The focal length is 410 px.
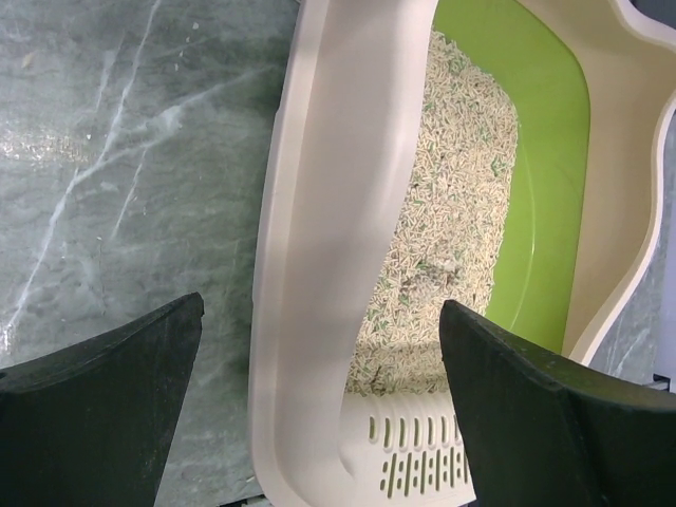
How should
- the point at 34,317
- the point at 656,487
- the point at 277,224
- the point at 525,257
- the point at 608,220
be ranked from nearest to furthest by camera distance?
1. the point at 656,487
2. the point at 277,224
3. the point at 34,317
4. the point at 608,220
5. the point at 525,257

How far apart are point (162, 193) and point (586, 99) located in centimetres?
34.4

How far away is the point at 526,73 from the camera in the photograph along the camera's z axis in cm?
35.3

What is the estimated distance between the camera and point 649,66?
0.29 m

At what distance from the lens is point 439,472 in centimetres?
26.3

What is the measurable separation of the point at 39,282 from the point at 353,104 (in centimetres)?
19.5

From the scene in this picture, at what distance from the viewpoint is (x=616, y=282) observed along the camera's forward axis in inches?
12.58

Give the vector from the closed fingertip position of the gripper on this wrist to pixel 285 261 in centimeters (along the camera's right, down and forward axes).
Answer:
(-1.9, -1.5, 5.8)

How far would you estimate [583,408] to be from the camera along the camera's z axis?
6.2 cm

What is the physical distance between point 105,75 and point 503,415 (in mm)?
262

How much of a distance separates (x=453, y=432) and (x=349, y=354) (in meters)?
0.13

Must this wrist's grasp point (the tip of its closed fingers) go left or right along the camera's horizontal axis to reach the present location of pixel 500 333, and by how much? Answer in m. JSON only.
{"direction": "right", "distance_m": 0.049}

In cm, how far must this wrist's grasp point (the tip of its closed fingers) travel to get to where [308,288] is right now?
4.8

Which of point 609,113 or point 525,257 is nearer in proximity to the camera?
point 609,113

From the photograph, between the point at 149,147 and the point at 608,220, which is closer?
the point at 149,147

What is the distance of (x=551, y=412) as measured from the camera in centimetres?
7.1

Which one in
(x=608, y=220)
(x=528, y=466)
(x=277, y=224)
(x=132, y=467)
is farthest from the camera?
(x=608, y=220)

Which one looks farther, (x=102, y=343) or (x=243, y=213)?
(x=243, y=213)

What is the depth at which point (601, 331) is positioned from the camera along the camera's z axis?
1.044ft

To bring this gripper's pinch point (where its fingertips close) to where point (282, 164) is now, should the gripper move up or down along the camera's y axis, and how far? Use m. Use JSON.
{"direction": "up", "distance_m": 0.064}

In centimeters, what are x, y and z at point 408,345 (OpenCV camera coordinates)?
(6.1, 7.7, 35.4)

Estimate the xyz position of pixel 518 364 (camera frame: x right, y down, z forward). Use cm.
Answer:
(3.8, 2.3, 8.6)

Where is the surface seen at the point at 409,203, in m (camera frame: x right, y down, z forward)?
(0.058, -0.042, 0.333)

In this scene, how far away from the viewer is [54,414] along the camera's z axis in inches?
2.84

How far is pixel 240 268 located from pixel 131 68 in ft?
0.45

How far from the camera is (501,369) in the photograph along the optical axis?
9.2cm

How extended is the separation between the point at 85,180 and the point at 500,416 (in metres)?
0.24
